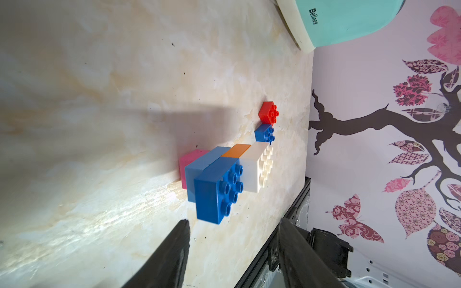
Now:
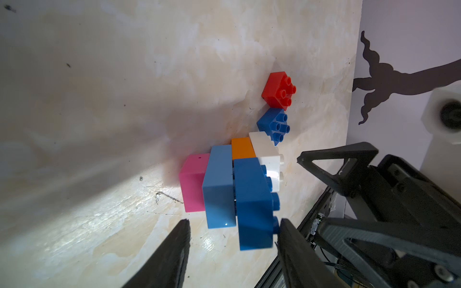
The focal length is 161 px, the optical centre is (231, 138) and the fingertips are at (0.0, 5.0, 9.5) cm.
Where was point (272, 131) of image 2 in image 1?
[265, 138]
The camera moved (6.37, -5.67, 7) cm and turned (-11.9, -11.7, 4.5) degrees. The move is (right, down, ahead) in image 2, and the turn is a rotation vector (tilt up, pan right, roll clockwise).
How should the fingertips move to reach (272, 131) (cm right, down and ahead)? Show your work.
Match in image 1: (265, 138)
Lens distortion: small
Without the rotation = (265, 138) rotated by (11.9, 11.7, -4.5) degrees = (301, 98)
Parallax in y = 98 - 131 = -33 px
Pixels from centre = 98 - 138 = -40 px
Depth = (focal length * move down - pixels from centre * move ahead) / parallax = (161 * (-5.67) - (-40) * 7) / (-33) = (-912.87 - (-280)) / (-33) = -632.87 / (-33) = 19.2 cm
Right of the camera: about 4.8 cm
Down from the camera: about -0.7 cm
From the fingertips = (right, down, depth) - fingertips = (4.8, -0.7, 19.2) - (0.0, 5.0, 9.5) = (4.8, -5.7, 9.7) cm
If I closed now, would that point be between the fingertips? no
